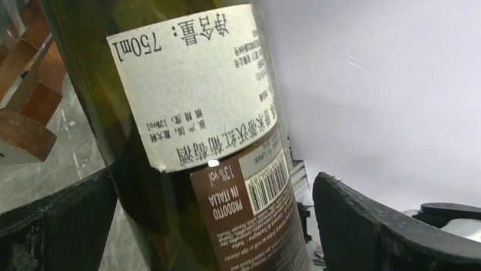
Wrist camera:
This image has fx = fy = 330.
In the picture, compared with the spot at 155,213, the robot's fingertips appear higher.
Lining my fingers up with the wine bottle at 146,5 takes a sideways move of 18 millimetres to the left.
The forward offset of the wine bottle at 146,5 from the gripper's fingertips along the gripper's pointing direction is 8 millimetres.
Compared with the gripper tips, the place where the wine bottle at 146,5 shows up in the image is higher.
